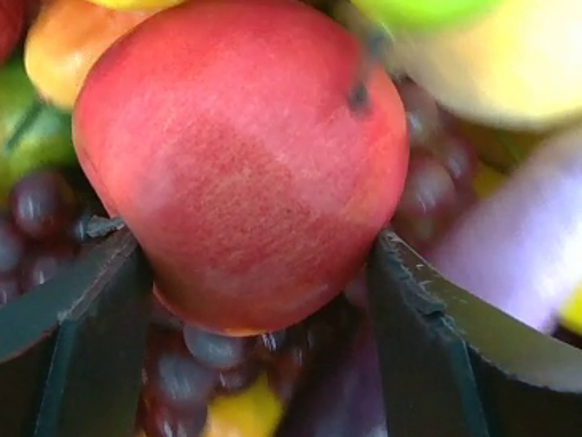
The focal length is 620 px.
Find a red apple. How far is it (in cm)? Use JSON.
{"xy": [222, 137], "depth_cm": 12.5}
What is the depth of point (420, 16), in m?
0.12
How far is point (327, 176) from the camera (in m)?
0.13
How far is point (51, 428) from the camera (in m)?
0.08
